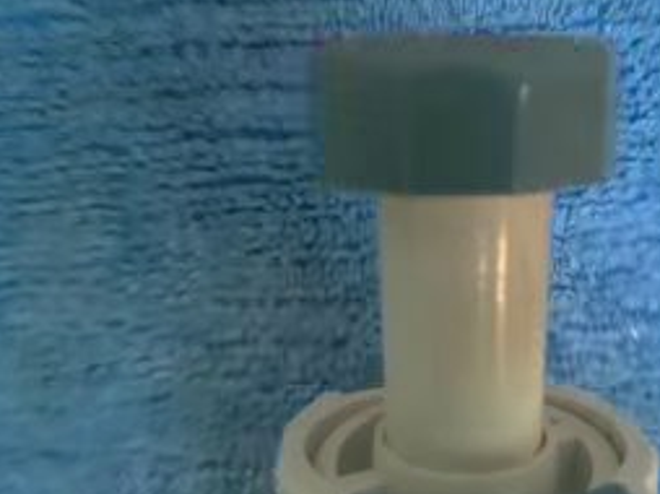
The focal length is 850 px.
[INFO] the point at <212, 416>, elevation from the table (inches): 0
